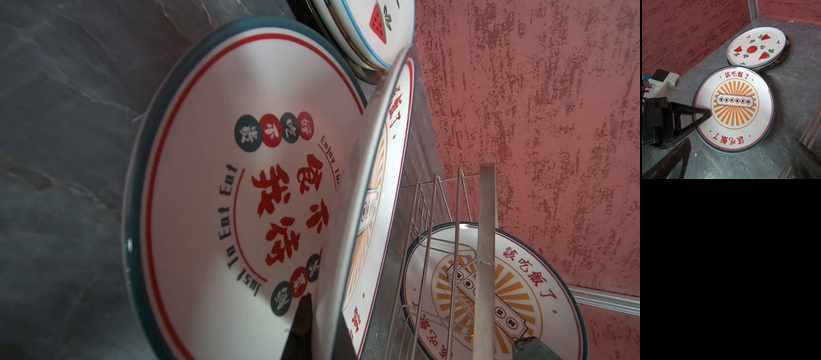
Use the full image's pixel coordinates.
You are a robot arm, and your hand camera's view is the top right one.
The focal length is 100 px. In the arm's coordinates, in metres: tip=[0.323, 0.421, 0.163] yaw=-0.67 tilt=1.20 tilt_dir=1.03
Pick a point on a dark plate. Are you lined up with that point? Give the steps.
Dark plate: pixel (787, 46)
Spot straight below the gripper: (760, 162)
Offset right in the image ≈ 0.136 m
Offset up in the image ≈ 0.279 m
Image right, in the arm's axes = (cos(yaw), sin(yaw)) = (cos(-0.67), sin(-0.67)) = (0.784, -0.621)
Image up, in the arm's axes = (-sin(yaw), cos(yaw)) = (0.621, 0.784)
Move = offset right × image right + offset up × image up = 0.136 × (0.784, -0.621) + 0.279 × (0.621, 0.784) = (0.280, 0.134) m
Goal = tip + move = (0.323, 0.421) + (0.280, 0.134) = (0.603, 0.555) m
Length of the move = √(0.280² + 0.134²) = 0.310 m
Lined up (within 0.02 m)? 0.310 ≥ 0.02, so no
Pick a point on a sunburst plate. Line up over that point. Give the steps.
Sunburst plate: pixel (735, 108)
Spot straight below the gripper: (760, 162)
Offset right in the image ≈ -0.041 m
Offset up in the image ≈ 0.099 m
Image right, in the arm's axes = (cos(yaw), sin(yaw)) = (cos(-0.67), sin(-0.67)) = (0.784, -0.621)
Image up, in the arm's axes = (-sin(yaw), cos(yaw)) = (0.621, 0.784)
Move = offset right × image right + offset up × image up = -0.041 × (0.784, -0.621) + 0.099 × (0.621, 0.784) = (0.029, 0.103) m
Goal = tip + move = (0.323, 0.421) + (0.029, 0.103) = (0.352, 0.524) m
Length of the move = √(0.029² + 0.103²) = 0.107 m
Already lined up (within 0.02 m)? 0.107 ≥ 0.02, so no
